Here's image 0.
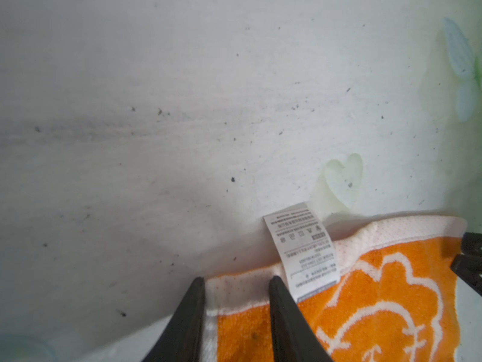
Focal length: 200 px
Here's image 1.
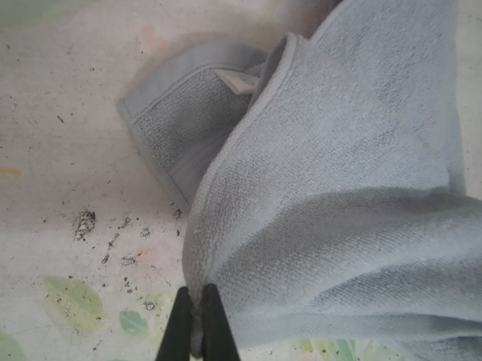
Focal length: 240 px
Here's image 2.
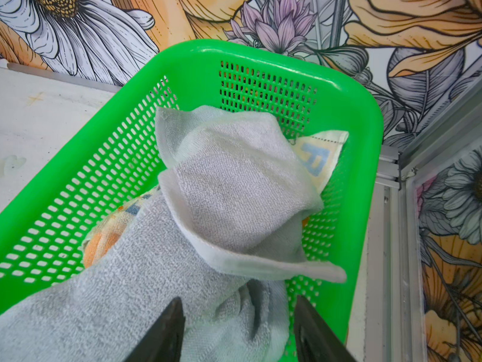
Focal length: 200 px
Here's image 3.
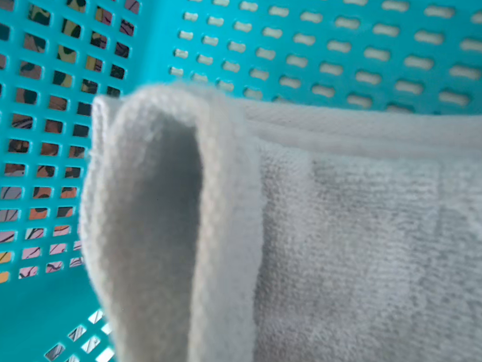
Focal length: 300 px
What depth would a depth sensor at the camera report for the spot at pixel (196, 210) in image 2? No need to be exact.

143 millimetres

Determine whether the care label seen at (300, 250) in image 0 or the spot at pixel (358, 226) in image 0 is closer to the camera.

The care label seen at (300, 250) in image 0

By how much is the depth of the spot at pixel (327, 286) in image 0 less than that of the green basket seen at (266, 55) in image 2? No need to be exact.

141 millimetres

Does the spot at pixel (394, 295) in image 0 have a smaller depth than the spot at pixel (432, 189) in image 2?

Yes

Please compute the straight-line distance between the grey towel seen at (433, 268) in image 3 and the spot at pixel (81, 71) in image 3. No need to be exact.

157 millimetres

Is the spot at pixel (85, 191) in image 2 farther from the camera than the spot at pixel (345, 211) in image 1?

Yes

